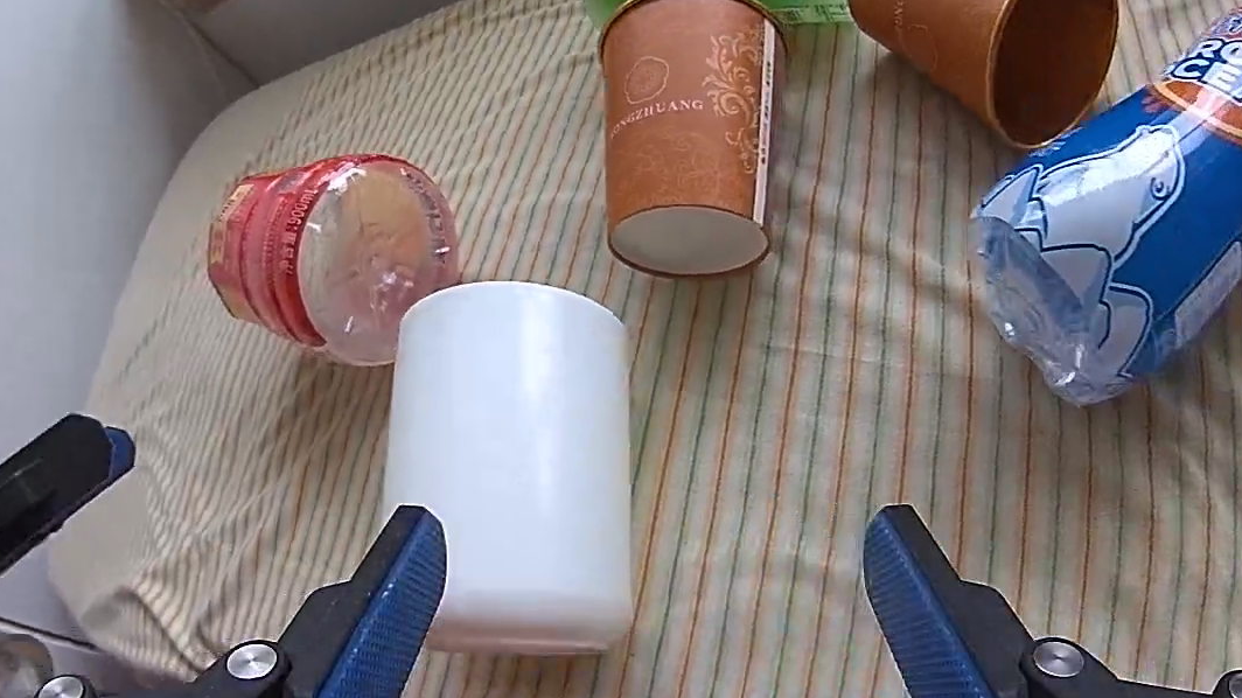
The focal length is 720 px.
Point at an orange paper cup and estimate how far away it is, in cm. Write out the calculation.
Location: (688, 127)
Edges: (605, 132), (769, 132)
Span in pixels = 769 − 605 = 164 px
Physical span ≈ 5.2 cm
Depth = focal length × physical span / span in pixels = 720 × 5.2 / 164 = 22.8 cm
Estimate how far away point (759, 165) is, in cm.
21.2
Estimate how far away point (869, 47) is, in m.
0.268
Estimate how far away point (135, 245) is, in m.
0.549
